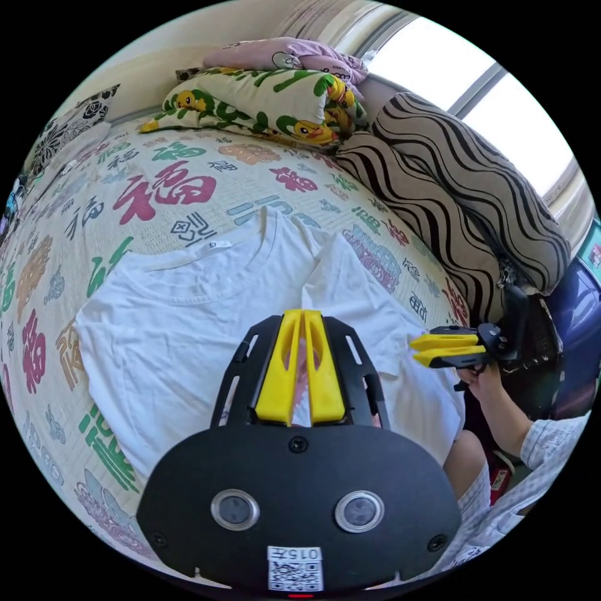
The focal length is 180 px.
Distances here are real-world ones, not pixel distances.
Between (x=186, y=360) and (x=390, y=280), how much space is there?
1.210 ft

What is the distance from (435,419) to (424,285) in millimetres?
337

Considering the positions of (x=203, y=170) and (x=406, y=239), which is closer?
(x=203, y=170)

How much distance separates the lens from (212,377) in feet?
0.507

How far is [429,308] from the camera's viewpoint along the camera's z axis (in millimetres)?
372

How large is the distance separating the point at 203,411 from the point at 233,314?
108 millimetres

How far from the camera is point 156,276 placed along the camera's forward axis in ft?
0.543

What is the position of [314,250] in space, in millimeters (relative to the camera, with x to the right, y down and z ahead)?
(18, -94, 286)

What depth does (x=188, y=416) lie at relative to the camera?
0.129m

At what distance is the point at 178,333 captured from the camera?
15.5 cm

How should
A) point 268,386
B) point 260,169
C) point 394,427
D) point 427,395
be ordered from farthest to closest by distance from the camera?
point 260,169
point 427,395
point 394,427
point 268,386

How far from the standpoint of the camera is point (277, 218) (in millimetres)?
281

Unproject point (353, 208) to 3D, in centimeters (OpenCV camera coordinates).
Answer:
(13.7, -26.9, 42.9)

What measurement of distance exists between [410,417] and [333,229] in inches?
14.66

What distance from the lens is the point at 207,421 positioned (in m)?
0.134

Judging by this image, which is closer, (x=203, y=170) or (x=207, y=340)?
(x=207, y=340)

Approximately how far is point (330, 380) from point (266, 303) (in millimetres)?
153

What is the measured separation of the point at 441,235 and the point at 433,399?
1.861 ft

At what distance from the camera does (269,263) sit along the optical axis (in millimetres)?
236

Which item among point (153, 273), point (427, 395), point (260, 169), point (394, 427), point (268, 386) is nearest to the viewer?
point (268, 386)

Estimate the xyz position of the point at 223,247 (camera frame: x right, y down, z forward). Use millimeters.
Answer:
(-109, -80, 218)

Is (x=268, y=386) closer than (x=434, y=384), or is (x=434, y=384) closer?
(x=268, y=386)

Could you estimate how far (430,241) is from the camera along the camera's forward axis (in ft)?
1.756
